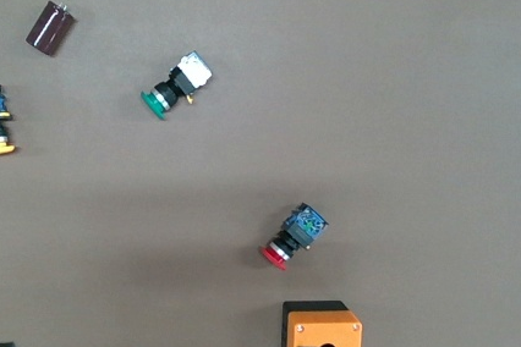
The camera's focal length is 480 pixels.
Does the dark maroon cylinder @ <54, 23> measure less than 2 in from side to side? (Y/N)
Y.
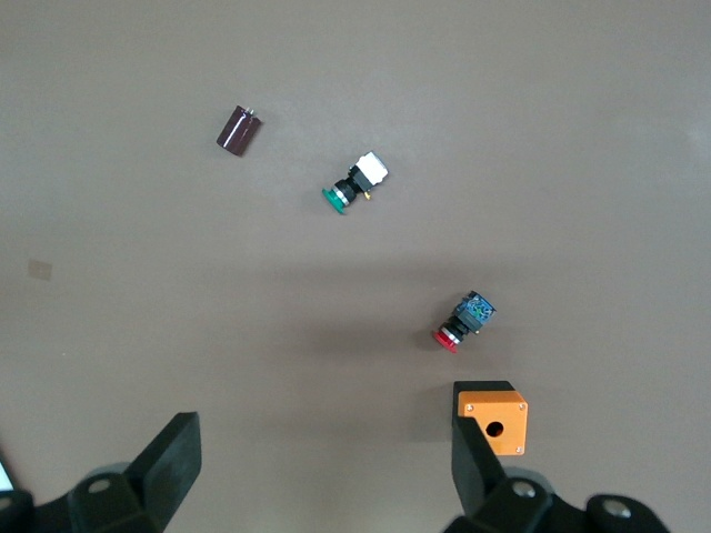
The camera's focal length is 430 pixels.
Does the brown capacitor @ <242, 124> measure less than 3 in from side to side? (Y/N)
Y.
